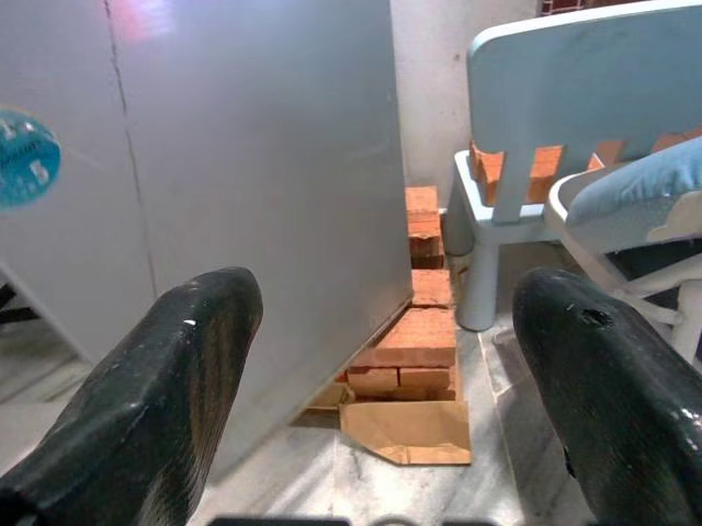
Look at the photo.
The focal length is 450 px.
Input: distance from camera to the spot at pixel (473,75)?
Output: About 24.1 in.
Input: Is the spot at pixel (442,223) farther from the camera than the spot at pixel (161,96)? (Y/N)
Output: Y.
Input: From the camera, how far is the spot at pixel (434,261)?
Output: About 37.6 in.
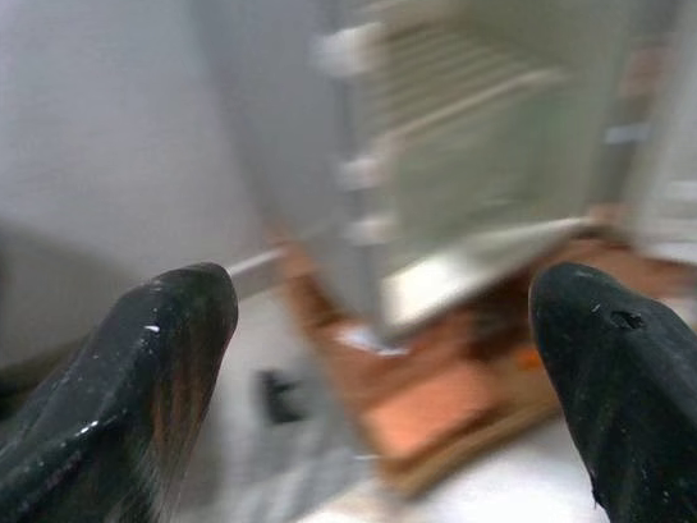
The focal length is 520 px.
Input: distance from camera to the spot at pixel (588,338)?
Output: About 3.1 in.
Input: Is the spot at pixel (585,395) farther from the camera than the spot at pixel (692,416)? (Y/N)
Output: Y.
Input: From the camera, how far is the spot at pixel (193,193)?
Output: About 37.7 in.
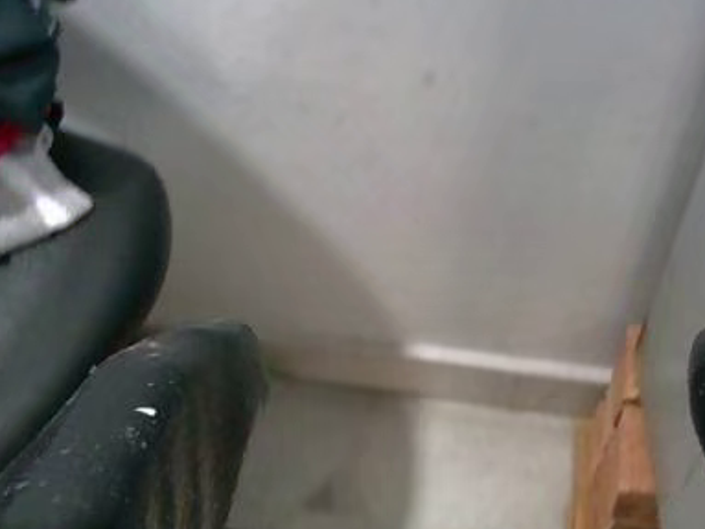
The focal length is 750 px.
Input: distance from camera to the spot at pixel (626,524)?
Output: About 27.3 in.
Input: Is the spot at pixel (313,393) farther from the camera than the spot at pixel (615,2)? (Y/N)
Output: Y.
Input: From the camera, how far is the spot at pixel (157,375)?
Output: About 3.0 in.
